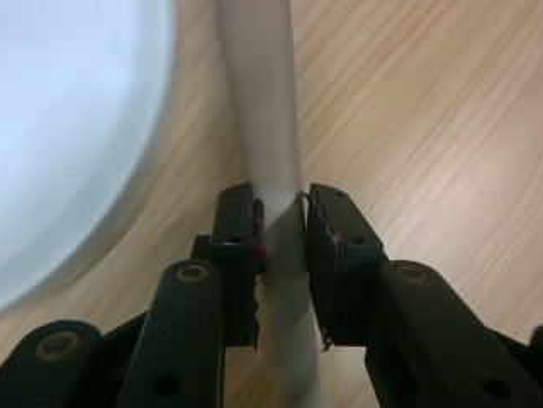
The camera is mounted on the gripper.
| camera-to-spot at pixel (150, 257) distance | 0.127 m |
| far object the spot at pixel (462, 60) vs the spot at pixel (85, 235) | the spot at pixel (462, 60) |
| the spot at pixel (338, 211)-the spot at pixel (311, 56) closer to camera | the spot at pixel (338, 211) |
